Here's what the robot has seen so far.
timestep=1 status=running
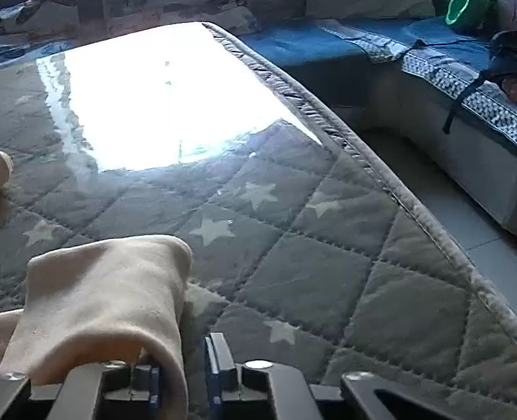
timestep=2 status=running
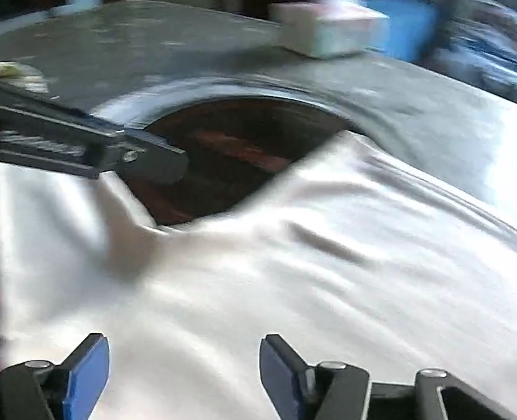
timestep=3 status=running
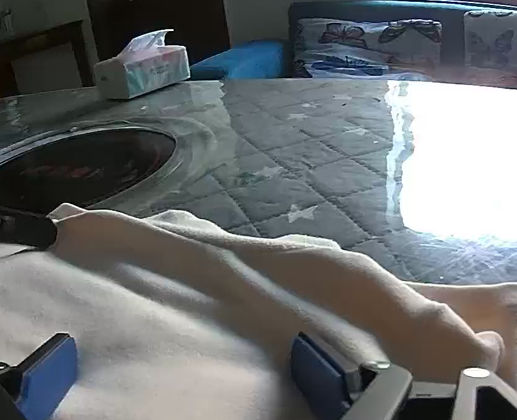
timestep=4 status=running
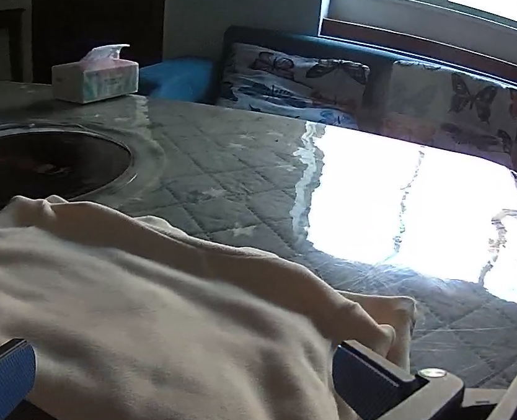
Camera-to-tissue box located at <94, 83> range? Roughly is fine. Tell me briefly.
Depth: 66 centimeters.
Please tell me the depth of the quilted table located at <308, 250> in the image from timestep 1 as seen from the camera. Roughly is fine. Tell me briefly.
22 centimeters from the camera.
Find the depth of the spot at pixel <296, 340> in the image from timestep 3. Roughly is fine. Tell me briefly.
14 centimeters from the camera.
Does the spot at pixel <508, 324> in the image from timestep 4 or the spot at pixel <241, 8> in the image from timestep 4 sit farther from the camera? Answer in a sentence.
The spot at pixel <241, 8> in the image from timestep 4 is further away.
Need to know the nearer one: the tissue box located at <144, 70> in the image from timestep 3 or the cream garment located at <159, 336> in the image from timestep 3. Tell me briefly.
The cream garment, it seems.
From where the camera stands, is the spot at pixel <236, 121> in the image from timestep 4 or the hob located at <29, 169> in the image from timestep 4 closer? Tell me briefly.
The hob located at <29, 169> in the image from timestep 4.
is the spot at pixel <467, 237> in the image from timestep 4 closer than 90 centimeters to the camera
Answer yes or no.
yes
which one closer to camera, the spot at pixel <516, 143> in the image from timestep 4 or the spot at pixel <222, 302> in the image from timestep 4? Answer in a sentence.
I'd say the spot at pixel <222, 302> in the image from timestep 4.
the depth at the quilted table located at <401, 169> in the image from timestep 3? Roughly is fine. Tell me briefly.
Close to 33 centimeters.
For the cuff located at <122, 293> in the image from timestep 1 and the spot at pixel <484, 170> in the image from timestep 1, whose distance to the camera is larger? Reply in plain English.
The spot at pixel <484, 170> in the image from timestep 1, by depth.
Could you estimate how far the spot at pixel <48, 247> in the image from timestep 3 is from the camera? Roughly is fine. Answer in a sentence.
I'd say 23 centimeters.
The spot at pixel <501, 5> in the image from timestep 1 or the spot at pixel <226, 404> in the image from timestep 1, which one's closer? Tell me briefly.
the spot at pixel <226, 404> in the image from timestep 1
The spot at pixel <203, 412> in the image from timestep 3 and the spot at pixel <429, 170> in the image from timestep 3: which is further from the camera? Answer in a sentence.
That would be the spot at pixel <429, 170> in the image from timestep 3.
